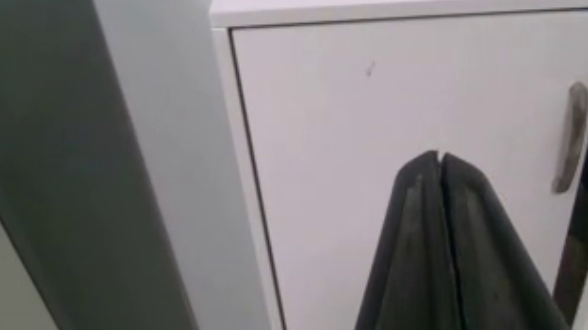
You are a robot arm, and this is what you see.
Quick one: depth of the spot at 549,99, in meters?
Approx. 0.378 meters.
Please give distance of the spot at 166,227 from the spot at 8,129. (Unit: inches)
Approx. 13.8 inches.
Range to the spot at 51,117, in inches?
Approx. 20.6 inches.
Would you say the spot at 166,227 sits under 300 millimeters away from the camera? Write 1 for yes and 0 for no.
0
